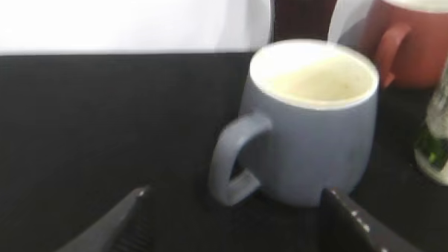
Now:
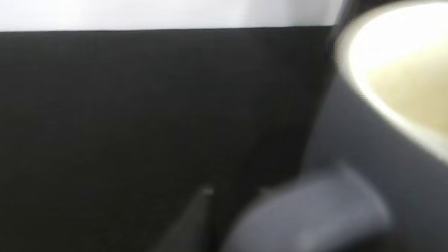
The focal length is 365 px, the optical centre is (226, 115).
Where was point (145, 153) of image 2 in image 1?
[157, 119]
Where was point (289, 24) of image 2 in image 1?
[245, 49]
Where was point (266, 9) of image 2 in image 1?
[230, 40]
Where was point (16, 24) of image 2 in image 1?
[67, 50]
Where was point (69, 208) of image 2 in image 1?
[120, 142]
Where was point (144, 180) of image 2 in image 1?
[157, 130]
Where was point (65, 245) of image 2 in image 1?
[121, 156]
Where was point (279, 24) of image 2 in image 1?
[239, 49]
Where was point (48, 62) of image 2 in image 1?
[94, 73]
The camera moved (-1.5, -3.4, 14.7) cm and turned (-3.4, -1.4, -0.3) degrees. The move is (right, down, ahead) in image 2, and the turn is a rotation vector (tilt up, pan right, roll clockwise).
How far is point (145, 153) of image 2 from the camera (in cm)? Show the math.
Same point in image 1: (157, 119)
Lens distortion: small
Corrected for the turn = (157, 119) rotated by (3.4, 1.4, 0.3) degrees = (166, 97)
Disparity in y = 97 - 153 = -56 px
Pixels from centre = 97 - 115 = -18 px
Depth = (focal length * move down - pixels from centre * move ahead) / disparity = (365 * (-3.4) - (-18) * 14.7) / (-56) = (-1241 - (-264.6)) / (-56) = -976.4 / (-56) = 17.4 cm
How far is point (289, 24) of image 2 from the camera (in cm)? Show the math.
Same point in image 1: (245, 49)
Lens distortion: small
Corrected for the turn = (245, 49) rotated by (3.4, 1.4, 0.3) degrees = (255, 26)
Disparity in x = 255 - 289 = -34 px
Pixels from centre = 255 - 226 = 29 px
Depth = (focal length * move right - pixels from centre * move ahead) / disparity = (365 * (-1.5) - 29 * 14.7) / (-34) = (-547.5 - 426.3) / (-34) = -973.8 / (-34) = 28.6 cm
